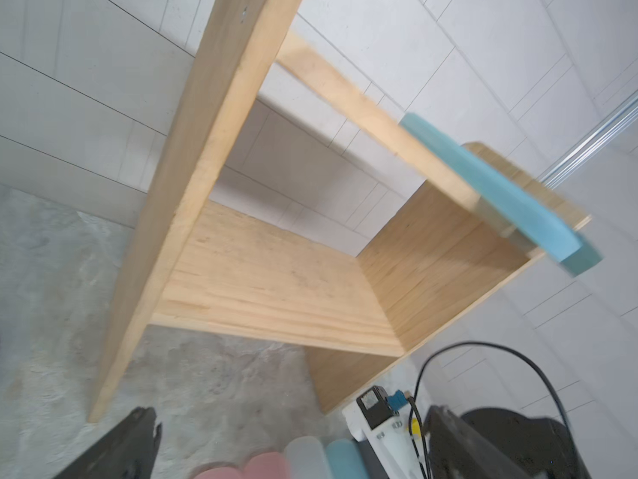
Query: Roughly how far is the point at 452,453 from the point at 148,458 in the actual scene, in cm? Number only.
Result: 9.2
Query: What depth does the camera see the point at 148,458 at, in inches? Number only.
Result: 3.3
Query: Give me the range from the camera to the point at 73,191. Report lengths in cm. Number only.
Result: 49.6
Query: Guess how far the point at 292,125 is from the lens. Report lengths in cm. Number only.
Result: 54.9
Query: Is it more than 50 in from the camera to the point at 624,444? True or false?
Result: False
